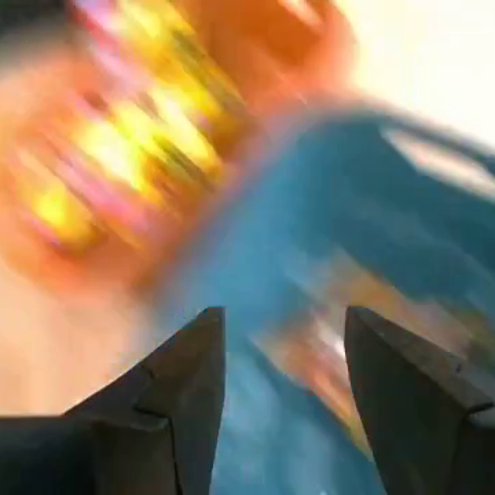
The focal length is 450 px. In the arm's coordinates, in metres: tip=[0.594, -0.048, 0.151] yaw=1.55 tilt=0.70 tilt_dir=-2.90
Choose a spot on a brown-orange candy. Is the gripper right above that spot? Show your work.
Brown-orange candy: at (316, 349)
Where the gripper would land: (321, 362)
Error right in the picture ≈ -0.002 m
Error up in the picture ≈ 0.006 m
Picture right, in the arm's axes = (cos(yaw), sin(yaw)) = (cos(1.55), sin(1.55)) = (0.021, 1.000)
Picture up, in the arm's axes = (-sin(yaw), cos(yaw)) = (-1.000, 0.021)
Move = error right × picture right + error up × picture up = -0.002 × (0.021, 1.000) + 0.006 × (-1.000, 0.021) = (-0.006, -0.002) m
Target = tip + move = (0.594, -0.048) + (-0.006, -0.002) = (0.588, -0.050) m
Length of the move = √((-0.006)² + (-0.002)²) = 0.006 m
Lined up (within 0.02 m)? 0.006 < 0.02, so yes
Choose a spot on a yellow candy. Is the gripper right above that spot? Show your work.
Yellow candy: at (124, 151)
Where the gripper would land: (321, 362)
Error right in the picture ≈ -0.124 m
Error up in the picture ≈ 0.138 m
Picture right, in the arm's axes = (cos(yaw), sin(yaw)) = (cos(1.55), sin(1.55)) = (0.021, 1.000)
Picture up, in the arm's axes = (-sin(yaw), cos(yaw)) = (-1.000, 0.021)
Move = error right × picture right + error up × picture up = -0.124 × (0.021, 1.000) + 0.138 × (-1.000, 0.021) = (-0.141, -0.121) m
Target = tip + move = (0.594, -0.048) + (-0.141, -0.121) = (0.453, -0.169) m
Length of the move = √((-0.141)² + (-0.121)²) = 0.186 m
Lined up (within 0.02 m)? 0.186 ≥ 0.02, so no
